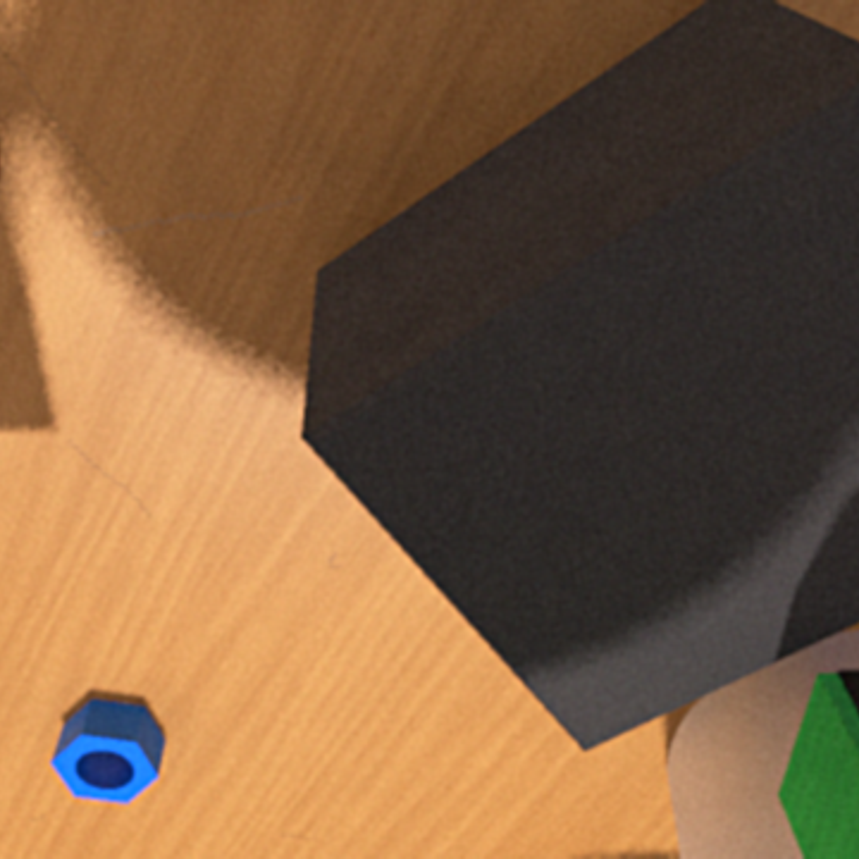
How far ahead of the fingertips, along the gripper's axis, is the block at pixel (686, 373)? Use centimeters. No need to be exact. Moving straight along its axis, the tool tip reaches the level of the block at pixel (686, 373) after 1 cm.
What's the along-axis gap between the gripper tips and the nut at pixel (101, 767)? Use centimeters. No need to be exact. The remaining forward travel before the fingers are even with the nut at pixel (101, 767) is 5 cm.
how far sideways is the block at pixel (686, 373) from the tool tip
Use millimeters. The left/right gap between the gripper fingers and the block at pixel (686, 373) measures 30 mm to the right.
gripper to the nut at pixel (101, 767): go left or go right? To reach the nut at pixel (101, 767), the hand has to go left.
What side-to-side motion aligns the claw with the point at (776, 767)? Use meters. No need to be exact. For the fingers to line up with the point at (776, 767), the hand should shift 0.06 m to the right.
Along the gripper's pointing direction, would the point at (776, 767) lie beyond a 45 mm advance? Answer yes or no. No.
